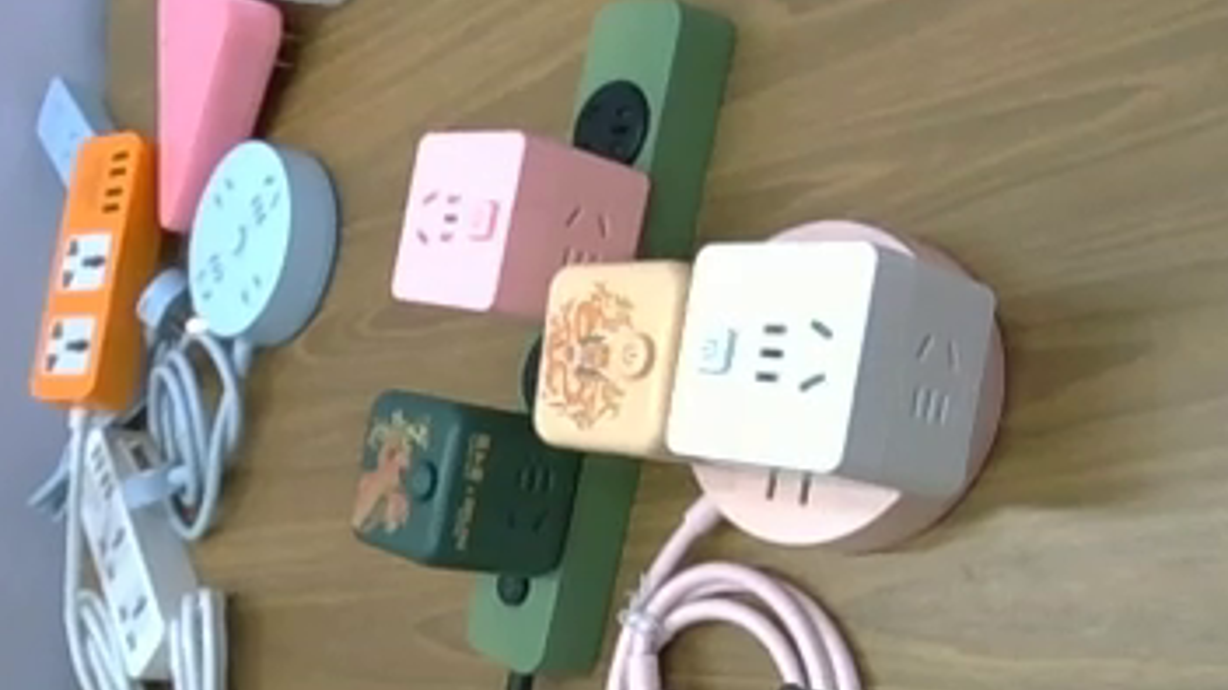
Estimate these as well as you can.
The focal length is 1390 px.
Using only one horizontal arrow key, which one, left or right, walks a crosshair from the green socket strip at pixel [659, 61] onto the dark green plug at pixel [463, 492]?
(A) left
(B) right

A

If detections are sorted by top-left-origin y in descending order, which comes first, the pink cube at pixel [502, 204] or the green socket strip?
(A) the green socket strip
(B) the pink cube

B

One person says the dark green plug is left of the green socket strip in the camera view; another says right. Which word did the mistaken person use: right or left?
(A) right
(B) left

A

